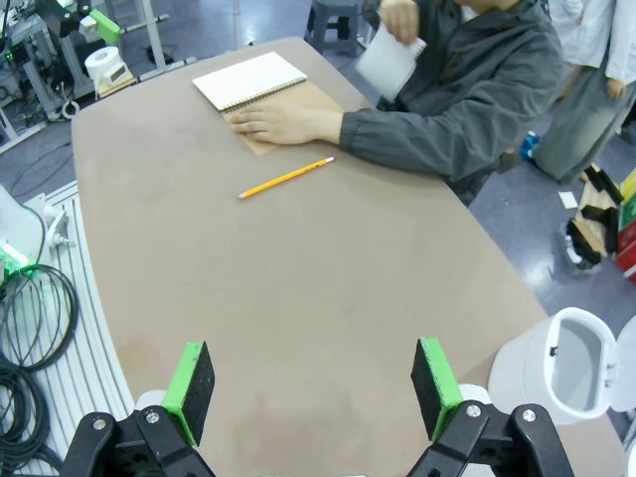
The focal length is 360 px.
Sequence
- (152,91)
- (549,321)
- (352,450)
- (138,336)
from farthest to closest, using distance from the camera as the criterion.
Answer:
(152,91), (138,336), (352,450), (549,321)

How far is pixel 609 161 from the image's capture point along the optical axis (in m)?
2.096

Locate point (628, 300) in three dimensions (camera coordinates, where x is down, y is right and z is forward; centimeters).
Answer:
(30.8, 183.0, 154.8)

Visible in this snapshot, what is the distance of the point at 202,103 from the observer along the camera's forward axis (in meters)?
0.671

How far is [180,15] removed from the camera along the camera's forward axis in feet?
8.691

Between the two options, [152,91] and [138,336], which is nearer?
[138,336]

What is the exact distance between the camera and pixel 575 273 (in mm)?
1602

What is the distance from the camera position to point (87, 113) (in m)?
0.648

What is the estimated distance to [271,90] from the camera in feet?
2.274

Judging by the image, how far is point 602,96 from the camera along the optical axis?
4.100 feet

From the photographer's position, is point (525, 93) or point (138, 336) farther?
point (525, 93)

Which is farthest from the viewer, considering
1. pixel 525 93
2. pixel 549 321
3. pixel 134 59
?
pixel 134 59

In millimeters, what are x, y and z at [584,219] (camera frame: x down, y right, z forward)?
(-176, 1591, 1743)

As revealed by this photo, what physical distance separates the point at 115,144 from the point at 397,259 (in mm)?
561

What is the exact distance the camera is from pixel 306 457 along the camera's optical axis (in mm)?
388

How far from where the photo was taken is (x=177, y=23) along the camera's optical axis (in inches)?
101.03

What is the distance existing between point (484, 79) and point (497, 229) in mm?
1316

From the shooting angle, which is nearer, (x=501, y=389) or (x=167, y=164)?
(x=501, y=389)

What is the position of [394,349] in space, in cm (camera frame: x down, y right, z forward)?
(13.5, 10.0, 46.3)

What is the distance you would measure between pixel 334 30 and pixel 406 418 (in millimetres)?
2560

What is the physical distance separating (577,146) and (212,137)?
6.333 ft

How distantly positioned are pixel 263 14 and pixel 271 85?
2532 millimetres

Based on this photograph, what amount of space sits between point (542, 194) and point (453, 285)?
177.8 cm
